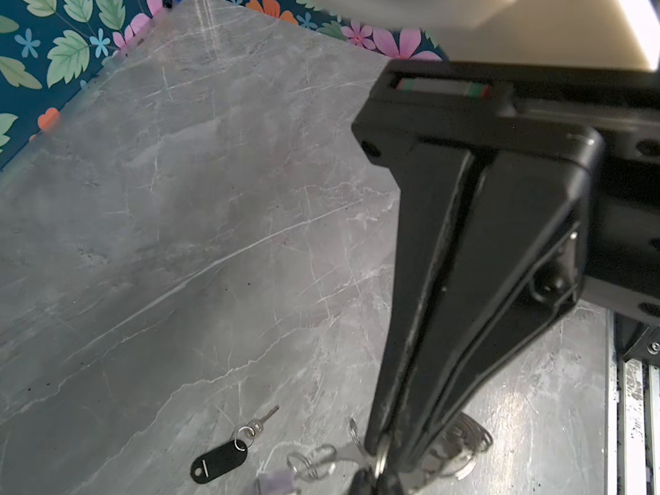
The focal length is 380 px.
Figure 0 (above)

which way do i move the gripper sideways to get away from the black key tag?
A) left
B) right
B
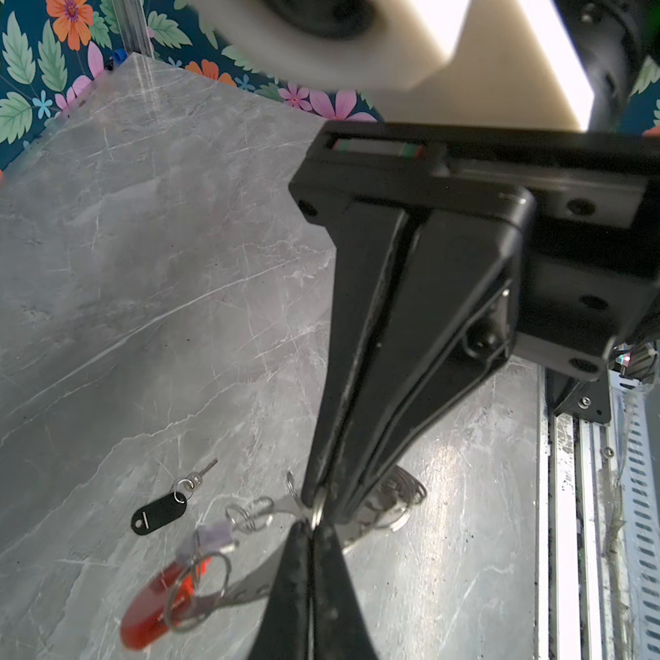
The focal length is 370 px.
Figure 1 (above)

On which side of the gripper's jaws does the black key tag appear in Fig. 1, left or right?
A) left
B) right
A
